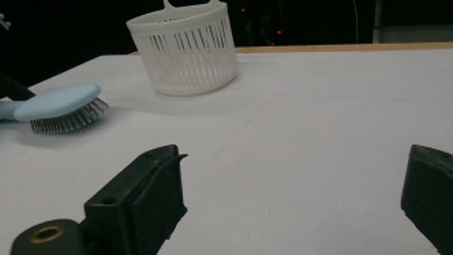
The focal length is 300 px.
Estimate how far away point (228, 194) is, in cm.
22.0
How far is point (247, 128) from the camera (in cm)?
29.4
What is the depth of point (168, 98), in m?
0.395
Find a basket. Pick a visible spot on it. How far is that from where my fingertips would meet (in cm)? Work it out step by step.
Where the fingertips would meet: at (291, 171), depth ~ 11.2 cm
Basket: at (180, 34), depth ~ 33.5 cm
Forward = object depth - fingertip depth = 33.5 - 11.2 = 22.3 cm
Right of the fingertips ~ -10.8 cm
Down from the fingertips ~ -14.2 cm
Distance = sqrt(forward**2 + right**2 + down**2) = sqrt(22.3**2 + (-10.8)**2 + (-14.2)**2) = 28.6 cm
